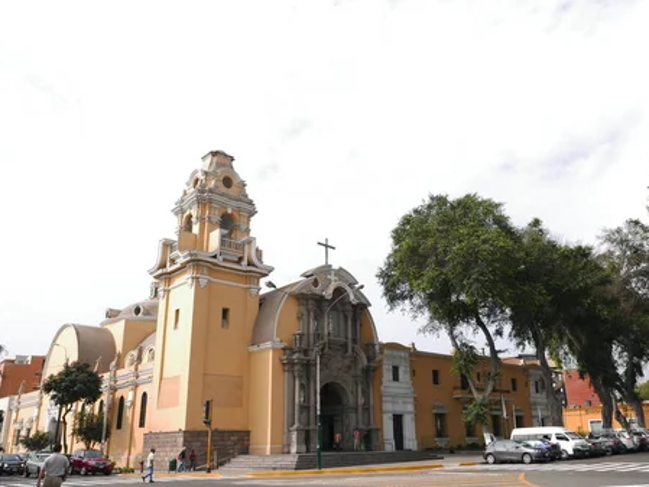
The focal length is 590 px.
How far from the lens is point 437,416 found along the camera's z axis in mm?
42265

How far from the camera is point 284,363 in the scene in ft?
109

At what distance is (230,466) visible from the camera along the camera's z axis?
30408 mm

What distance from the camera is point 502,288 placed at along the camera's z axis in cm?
3286

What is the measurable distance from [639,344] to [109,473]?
34155 millimetres

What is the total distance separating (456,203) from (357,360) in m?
11.7

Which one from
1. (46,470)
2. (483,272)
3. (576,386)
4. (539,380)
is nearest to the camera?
(46,470)

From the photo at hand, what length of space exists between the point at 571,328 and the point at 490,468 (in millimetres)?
15912

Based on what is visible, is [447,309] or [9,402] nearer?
[447,309]

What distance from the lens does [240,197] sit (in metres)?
39.0

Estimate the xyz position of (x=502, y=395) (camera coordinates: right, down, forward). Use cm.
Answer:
(1365, 1165, 4464)

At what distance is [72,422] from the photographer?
42195 millimetres

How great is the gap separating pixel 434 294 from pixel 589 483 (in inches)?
780

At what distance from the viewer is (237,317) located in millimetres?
35083

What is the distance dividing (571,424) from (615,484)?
53.2 meters

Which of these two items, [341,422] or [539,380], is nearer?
[341,422]

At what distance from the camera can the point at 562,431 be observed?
31.0m

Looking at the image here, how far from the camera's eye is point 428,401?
41921 millimetres

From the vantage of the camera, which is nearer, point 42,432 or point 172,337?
point 172,337

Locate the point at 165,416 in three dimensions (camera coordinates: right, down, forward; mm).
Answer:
(-8760, 9580, 32967)

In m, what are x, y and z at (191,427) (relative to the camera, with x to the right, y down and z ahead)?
(-6.94, 9.61, 31.19)

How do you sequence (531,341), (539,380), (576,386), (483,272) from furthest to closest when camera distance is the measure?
(576,386)
(539,380)
(531,341)
(483,272)

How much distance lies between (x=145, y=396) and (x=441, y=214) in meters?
21.5
